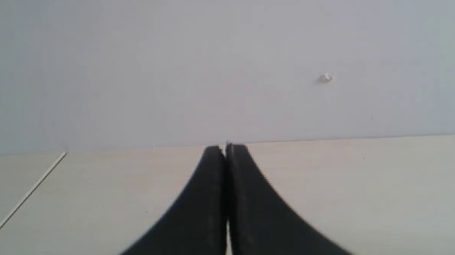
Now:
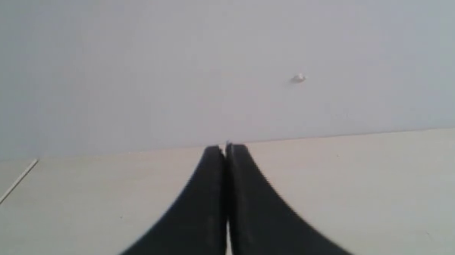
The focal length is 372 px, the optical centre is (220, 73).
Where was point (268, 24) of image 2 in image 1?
[294, 23]
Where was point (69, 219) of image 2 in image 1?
[95, 212]
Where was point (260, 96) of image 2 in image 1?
[284, 95]
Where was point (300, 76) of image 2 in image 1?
[326, 76]
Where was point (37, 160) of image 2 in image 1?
[65, 152]
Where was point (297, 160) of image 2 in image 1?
[321, 161]
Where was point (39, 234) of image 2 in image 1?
[66, 225]
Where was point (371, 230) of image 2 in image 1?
[398, 235]
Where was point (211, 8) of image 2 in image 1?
[237, 7]
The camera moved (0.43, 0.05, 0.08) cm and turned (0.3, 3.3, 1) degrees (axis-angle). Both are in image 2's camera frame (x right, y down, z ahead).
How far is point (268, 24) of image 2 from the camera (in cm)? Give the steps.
Same point in image 1: (294, 23)
Lens distortion: small
Corrected for the turn = (294, 23) rotated by (-0.3, -3.3, -1) degrees = (271, 24)
Disparity in x = 271 − 268 = 3 px, too small to triangulate
Depth by eye ≈ 65.3 cm
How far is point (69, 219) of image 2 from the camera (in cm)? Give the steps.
Same point in image 1: (95, 212)
Lens distortion: small
Corrected for the turn = (95, 212) rotated by (-0.3, -3.3, -1) degrees = (73, 220)
Disparity in x = 73 − 69 = 4 px, too small to triangulate
Depth by eye ≈ 55.2 cm
